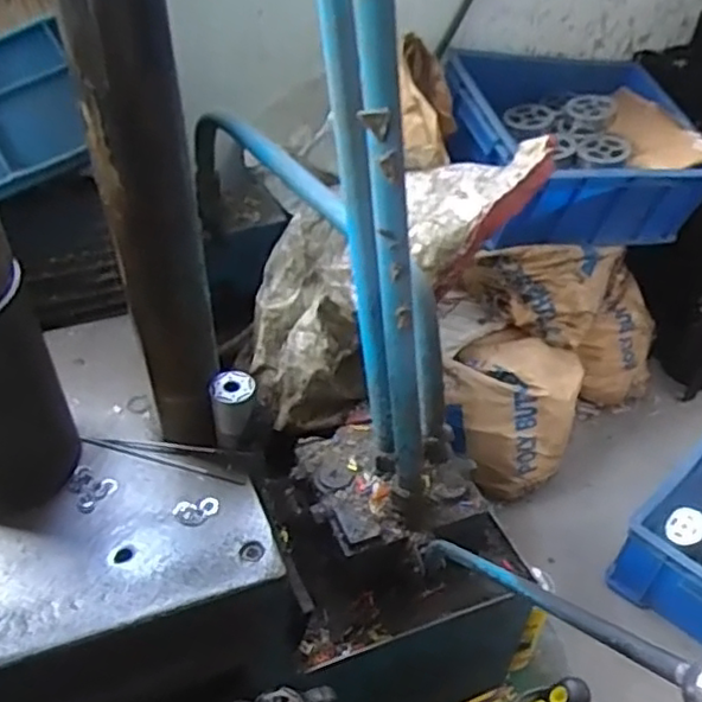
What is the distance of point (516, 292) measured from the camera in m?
1.15

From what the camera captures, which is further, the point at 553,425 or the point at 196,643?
the point at 553,425

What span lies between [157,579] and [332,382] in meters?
0.32

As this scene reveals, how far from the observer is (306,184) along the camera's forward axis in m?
0.78

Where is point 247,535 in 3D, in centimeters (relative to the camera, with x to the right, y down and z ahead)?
(-8.6, 15.5, 59.9)

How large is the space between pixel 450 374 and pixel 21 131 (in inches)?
24.79

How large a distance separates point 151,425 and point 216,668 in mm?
235

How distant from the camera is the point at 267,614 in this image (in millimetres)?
599

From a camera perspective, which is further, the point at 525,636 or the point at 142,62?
the point at 525,636

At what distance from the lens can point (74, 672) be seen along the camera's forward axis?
1.815 ft

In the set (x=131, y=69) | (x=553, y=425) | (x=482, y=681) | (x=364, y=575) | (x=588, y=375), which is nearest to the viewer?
(x=131, y=69)

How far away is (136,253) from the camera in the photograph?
55.2 centimetres

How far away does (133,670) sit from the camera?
59.6cm

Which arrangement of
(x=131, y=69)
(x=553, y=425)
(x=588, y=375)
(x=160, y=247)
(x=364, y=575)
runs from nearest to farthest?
(x=131, y=69)
(x=160, y=247)
(x=364, y=575)
(x=553, y=425)
(x=588, y=375)

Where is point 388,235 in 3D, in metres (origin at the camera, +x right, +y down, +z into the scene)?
(0.028, -0.082, 0.570)

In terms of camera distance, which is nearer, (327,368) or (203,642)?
(203,642)

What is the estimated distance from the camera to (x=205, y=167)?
96.6cm

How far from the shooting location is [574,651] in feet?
3.16

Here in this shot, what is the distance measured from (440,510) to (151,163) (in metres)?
0.42

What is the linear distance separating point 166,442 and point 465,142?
0.68 m

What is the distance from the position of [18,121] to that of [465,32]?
70.2 cm

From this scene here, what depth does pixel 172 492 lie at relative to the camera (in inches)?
25.09

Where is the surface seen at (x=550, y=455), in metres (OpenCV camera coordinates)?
(0.316, 0.170, 1.151)
